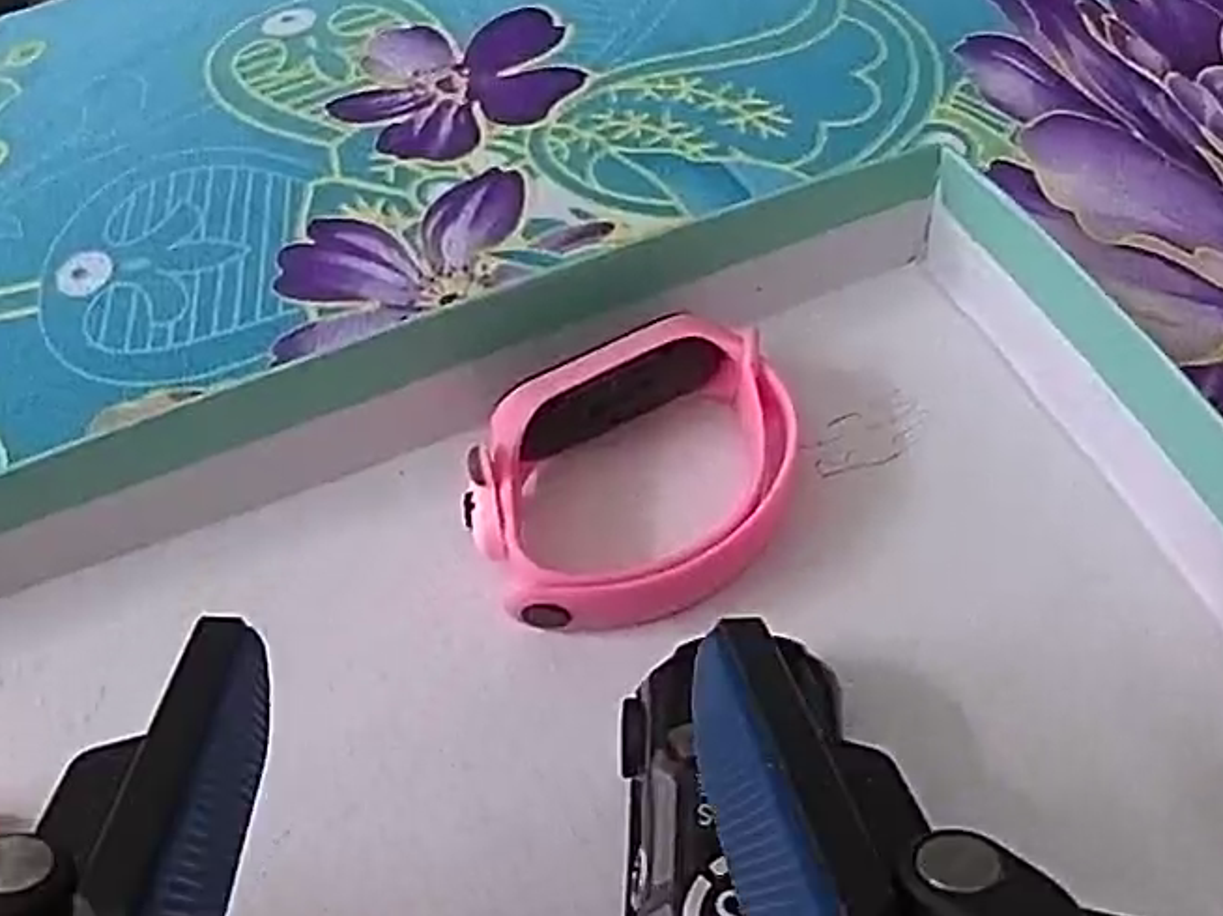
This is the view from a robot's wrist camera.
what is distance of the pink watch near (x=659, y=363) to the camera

Estimated at 21.4 centimeters.

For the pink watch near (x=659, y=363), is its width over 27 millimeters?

yep

